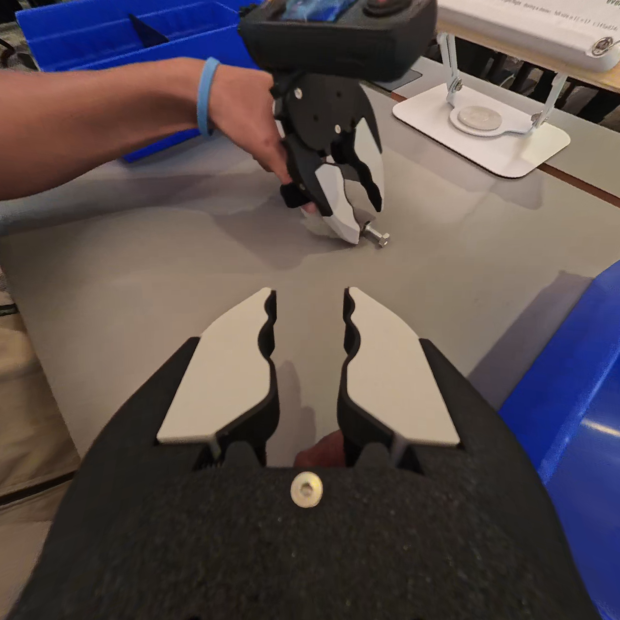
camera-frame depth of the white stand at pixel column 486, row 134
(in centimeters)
Depth: 37.5cm.
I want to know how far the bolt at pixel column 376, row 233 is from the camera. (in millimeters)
Its depth is about 280mm.
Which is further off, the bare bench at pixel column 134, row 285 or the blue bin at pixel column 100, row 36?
The blue bin is the more distant one.
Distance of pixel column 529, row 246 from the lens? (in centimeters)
28.7cm.
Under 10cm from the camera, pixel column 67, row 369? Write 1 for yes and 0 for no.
0
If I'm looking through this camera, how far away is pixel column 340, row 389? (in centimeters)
Close to 7.4cm.
